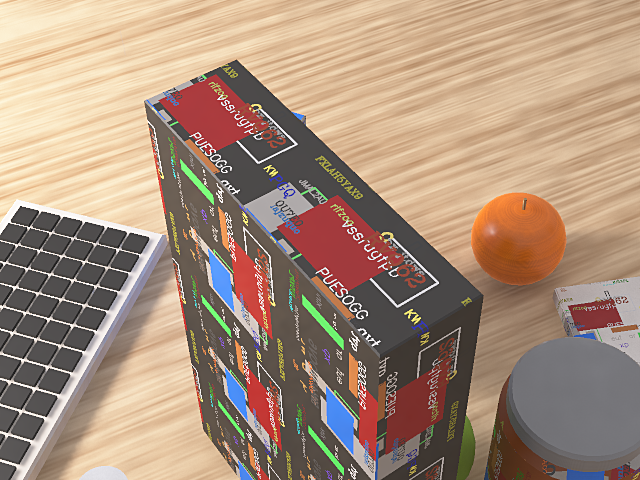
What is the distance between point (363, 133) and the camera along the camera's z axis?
0.934m

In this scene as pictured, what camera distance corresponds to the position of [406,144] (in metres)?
0.924

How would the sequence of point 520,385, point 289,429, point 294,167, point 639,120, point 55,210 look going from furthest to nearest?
point 639,120
point 55,210
point 520,385
point 289,429
point 294,167

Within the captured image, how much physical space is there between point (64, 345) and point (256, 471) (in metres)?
0.189

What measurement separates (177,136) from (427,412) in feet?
0.555

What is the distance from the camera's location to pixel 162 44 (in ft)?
3.349

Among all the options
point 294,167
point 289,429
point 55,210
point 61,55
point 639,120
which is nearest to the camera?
point 294,167

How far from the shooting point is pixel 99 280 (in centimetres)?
81.1

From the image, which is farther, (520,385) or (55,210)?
(55,210)

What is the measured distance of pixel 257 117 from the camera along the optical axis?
51.0 centimetres

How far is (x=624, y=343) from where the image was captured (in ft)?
2.517

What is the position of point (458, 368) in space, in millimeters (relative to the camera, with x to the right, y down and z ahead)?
(59, 55, 466)

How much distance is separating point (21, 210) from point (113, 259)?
93mm

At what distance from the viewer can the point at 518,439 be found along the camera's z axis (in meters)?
0.598

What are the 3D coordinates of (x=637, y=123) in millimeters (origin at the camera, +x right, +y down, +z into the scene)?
(273, -100, 936)

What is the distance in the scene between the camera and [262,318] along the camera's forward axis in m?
0.518

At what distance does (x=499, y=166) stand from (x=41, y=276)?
0.379 m

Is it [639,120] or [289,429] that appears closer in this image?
[289,429]

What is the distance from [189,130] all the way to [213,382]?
20.3 centimetres

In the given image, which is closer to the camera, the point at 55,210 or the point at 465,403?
the point at 465,403

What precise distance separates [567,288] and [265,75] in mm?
350

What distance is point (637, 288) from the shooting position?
2.625 feet

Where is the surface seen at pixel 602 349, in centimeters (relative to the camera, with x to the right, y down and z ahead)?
(16.0, 6.2, 61.7)
